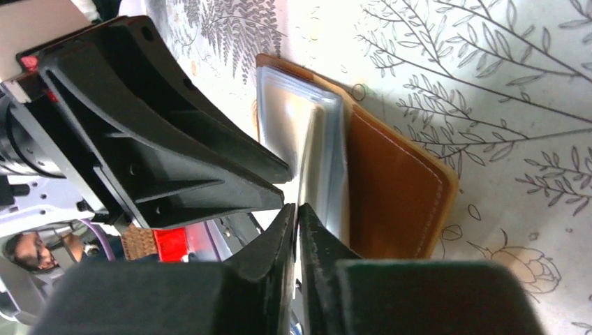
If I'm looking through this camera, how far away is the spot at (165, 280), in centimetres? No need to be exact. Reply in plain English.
In camera coordinates, the spot at (165, 280) has a depth of 3 centimetres.
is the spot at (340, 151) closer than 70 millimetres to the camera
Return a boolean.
False
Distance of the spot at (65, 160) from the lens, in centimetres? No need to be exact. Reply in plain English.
In camera coordinates, the spot at (65, 160) has a depth of 14 centimetres.
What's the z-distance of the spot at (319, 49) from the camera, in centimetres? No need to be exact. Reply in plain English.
Measured from the camera, the spot at (319, 49) is 15 centimetres away.
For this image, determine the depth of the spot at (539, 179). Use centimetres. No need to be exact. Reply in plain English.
The spot at (539, 179) sits 9 centimetres from the camera.
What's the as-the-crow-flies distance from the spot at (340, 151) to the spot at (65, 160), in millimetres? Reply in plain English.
The distance of the spot at (340, 151) from the spot at (65, 160) is about 133 millimetres.
